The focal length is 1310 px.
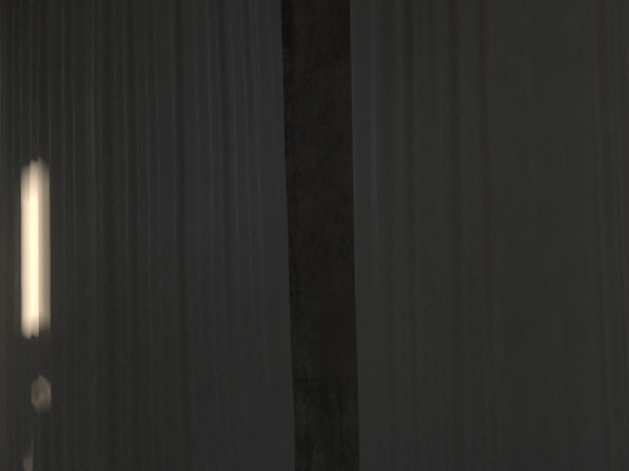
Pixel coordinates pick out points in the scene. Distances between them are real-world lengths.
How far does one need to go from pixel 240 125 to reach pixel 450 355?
3.55 meters

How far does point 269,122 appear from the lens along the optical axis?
12285mm

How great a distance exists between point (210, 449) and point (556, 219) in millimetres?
4581

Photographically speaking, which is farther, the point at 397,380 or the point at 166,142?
the point at 166,142

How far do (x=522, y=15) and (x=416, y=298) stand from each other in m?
2.39

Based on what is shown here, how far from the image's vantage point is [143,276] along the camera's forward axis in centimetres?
1361

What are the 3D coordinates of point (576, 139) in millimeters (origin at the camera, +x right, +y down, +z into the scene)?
(1904, -696, 9520)

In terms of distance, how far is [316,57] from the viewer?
1207 cm

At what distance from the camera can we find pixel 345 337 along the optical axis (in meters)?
11.5

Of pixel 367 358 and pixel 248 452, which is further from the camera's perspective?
pixel 248 452

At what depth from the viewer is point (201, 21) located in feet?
43.3

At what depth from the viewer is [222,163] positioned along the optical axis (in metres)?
12.7

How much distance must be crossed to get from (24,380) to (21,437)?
2.21ft

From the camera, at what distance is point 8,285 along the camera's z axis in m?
15.7

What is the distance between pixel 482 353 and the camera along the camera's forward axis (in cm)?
997

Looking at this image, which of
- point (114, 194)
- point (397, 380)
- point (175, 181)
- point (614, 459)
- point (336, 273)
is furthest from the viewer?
point (114, 194)

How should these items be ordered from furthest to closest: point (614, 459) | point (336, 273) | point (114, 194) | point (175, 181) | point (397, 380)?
point (114, 194)
point (175, 181)
point (336, 273)
point (397, 380)
point (614, 459)

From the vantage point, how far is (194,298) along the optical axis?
12939 mm

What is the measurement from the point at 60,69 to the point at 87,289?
2.63 m

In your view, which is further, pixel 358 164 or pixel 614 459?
pixel 358 164

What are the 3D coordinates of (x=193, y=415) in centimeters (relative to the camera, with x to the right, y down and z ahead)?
(-119, 177, 1285)

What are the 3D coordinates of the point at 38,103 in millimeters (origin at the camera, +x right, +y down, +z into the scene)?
(-3188, -1510, 15430)

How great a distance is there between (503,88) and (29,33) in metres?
7.60
